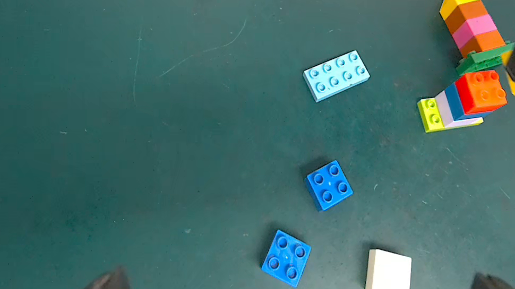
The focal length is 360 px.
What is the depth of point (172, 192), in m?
0.315
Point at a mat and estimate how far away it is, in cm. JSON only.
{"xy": [17, 117], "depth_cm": 32.0}
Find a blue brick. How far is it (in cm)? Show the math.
Location: (286, 259)
Endpoints: (269, 250), (305, 266)
Span in pixels = sqrt((305 - 269)**2 + (266 - 250)**2) = 39 px
Physical span ~ 3.2 cm
Depth = focal length * physical span / span in pixels = 360 * 3.2 / 39 = 29.5 cm
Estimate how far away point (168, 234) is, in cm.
30.2
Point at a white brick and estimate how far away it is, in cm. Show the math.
Location: (388, 274)
Endpoints: (367, 272), (410, 277)
Span in pixels = sqrt((410 - 367)**2 + (277 - 272)**2) = 43 px
Physical span ~ 3.7 cm
Depth = focal length * physical span / span in pixels = 360 * 3.7 / 43 = 31.0 cm
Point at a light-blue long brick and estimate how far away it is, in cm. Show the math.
Location: (336, 75)
Endpoints: (309, 87), (363, 63)
Span in pixels = sqrt((363 - 309)**2 + (87 - 63)**2) = 59 px
Physical span ~ 6.3 cm
Depth = focal length * physical span / span in pixels = 360 * 6.3 / 59 = 38.4 cm
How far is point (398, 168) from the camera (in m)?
0.350
